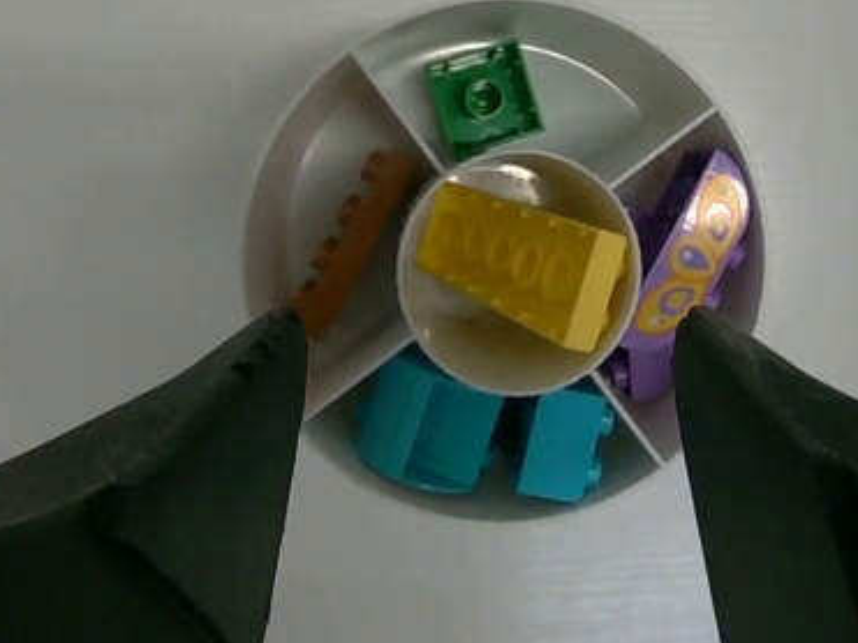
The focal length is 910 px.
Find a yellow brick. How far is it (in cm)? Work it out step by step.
Location: (540, 267)
Endpoints: (424, 237), (611, 297)
Span in the image = sqrt((611 - 424)^2 + (297 - 237)^2) = 196 px
Physical span: about 5.1 cm
Distance = focal length * physical span / span in the image = 910 * 5.1 / 196 = 23.7 cm
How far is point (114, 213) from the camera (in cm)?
32.9
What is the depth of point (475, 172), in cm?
23.1
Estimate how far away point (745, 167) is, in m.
0.259
